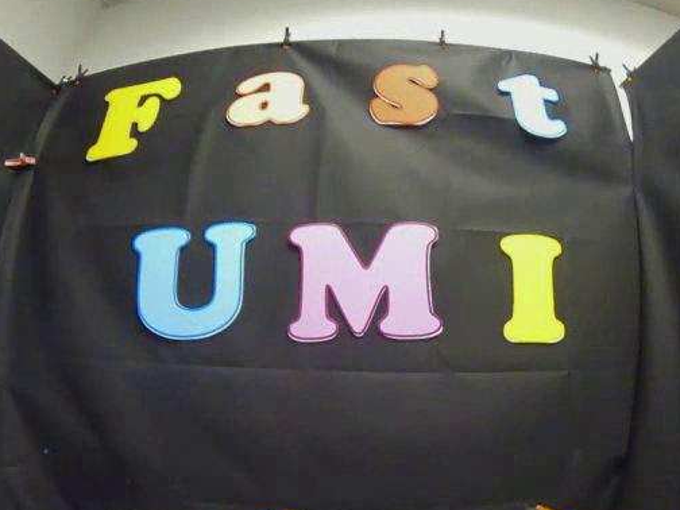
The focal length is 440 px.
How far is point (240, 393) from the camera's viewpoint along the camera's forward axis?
94.5 cm

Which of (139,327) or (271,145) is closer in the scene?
(139,327)

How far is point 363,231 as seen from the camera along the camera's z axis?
1123 mm

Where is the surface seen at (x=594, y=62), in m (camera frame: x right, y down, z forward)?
(0.933, -0.941, 1.400)

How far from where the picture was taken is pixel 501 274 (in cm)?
104.9

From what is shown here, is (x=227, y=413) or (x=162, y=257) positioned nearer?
(x=227, y=413)

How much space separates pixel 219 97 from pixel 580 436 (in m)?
1.57

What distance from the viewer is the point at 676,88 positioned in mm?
993

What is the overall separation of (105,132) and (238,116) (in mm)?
495

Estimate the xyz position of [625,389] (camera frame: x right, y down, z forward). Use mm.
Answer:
(731, 376, 917)

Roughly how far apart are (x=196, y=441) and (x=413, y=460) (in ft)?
1.69

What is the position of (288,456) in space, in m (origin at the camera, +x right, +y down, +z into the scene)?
(-0.134, 0.509, 0.897)

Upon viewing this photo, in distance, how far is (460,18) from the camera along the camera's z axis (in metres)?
1.53

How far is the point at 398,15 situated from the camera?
1.54 m

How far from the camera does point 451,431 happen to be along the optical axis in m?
0.90

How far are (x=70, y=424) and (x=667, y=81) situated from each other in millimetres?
2090

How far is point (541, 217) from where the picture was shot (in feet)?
3.65

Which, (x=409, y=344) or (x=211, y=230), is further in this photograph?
(x=211, y=230)

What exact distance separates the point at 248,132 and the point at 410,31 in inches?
31.03

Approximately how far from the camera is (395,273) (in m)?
1.06

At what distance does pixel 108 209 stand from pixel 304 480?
100.9 cm
